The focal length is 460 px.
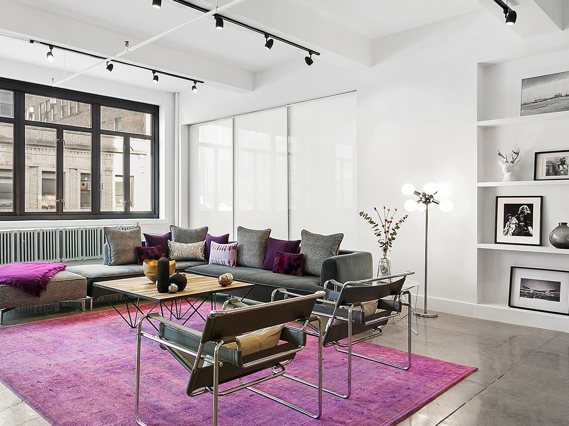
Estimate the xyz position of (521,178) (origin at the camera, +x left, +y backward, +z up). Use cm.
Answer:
(-248, -481, 37)

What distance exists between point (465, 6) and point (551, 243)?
2.56 meters

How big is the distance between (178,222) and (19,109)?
123 inches

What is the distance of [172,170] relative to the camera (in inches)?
336

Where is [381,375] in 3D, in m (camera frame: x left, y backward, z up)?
(-0.69, -3.27, -1.16)

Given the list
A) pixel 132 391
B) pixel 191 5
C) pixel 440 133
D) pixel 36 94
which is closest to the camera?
pixel 132 391

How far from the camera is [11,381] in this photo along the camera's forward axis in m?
3.13

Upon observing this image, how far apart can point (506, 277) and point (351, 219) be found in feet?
6.45

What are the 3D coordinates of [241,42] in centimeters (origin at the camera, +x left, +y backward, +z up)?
(56, -599, 224)

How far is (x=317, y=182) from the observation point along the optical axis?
6.38 m

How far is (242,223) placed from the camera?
7566mm

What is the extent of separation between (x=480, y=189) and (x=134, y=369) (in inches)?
153

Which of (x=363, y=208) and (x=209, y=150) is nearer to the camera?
(x=363, y=208)

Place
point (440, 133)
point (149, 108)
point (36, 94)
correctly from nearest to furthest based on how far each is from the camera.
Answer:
point (440, 133) → point (36, 94) → point (149, 108)

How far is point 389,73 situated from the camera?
559 centimetres

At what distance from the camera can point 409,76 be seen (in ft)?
17.7

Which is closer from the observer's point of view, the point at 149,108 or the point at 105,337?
the point at 105,337

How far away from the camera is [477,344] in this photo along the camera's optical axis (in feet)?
13.1

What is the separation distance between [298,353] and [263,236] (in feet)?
8.33

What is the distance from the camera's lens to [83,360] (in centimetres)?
358

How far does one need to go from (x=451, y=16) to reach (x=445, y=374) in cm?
381

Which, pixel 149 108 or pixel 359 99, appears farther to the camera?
pixel 149 108

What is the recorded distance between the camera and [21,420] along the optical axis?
8.38 ft
